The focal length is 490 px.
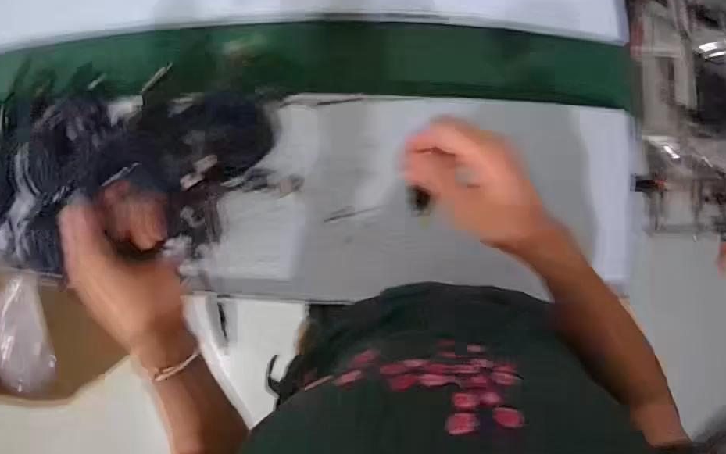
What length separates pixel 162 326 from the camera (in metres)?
0.321

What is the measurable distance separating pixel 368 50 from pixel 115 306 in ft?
1.317

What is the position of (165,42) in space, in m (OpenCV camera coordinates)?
(-0.236, -0.224, 0.520)

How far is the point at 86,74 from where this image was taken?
1.699ft

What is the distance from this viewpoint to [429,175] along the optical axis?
1.114ft

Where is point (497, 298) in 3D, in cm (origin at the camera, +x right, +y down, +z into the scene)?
(12.3, 6.5, 42.4)

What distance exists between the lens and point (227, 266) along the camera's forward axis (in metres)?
0.524

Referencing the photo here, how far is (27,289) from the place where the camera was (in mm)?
836

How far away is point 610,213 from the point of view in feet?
1.781

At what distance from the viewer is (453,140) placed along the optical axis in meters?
0.328

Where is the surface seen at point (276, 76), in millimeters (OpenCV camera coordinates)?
(-96, -170, 524)

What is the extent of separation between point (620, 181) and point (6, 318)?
3.680 feet

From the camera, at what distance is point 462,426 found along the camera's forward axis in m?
0.248

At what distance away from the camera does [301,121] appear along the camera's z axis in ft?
1.744
